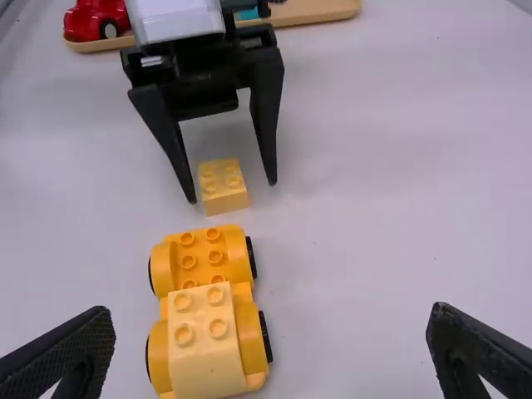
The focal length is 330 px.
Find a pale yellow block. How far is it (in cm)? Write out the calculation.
Location: (205, 367)
Edges: (168, 348), (237, 337)
Size in pixels = sqrt((237 - 168)^2 + (348 - 337)^2) = 70 px
Physical size ≈ 3.2 cm
Distance from the camera = focal length * physical size / size in pixels = 330 * 3.2 / 70 = 15.1 cm
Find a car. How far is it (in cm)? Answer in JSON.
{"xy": [93, 20], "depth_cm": 37.8}
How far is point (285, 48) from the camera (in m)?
0.380
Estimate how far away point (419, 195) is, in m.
0.243
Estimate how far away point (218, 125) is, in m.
0.302
